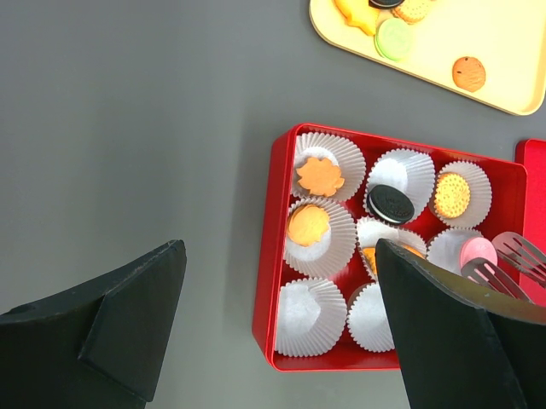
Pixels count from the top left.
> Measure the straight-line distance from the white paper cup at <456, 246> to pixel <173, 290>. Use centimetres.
31.1cm
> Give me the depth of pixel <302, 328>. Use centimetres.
31.7cm
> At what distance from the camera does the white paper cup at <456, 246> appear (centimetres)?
34.4cm
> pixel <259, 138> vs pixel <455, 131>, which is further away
pixel <455, 131>
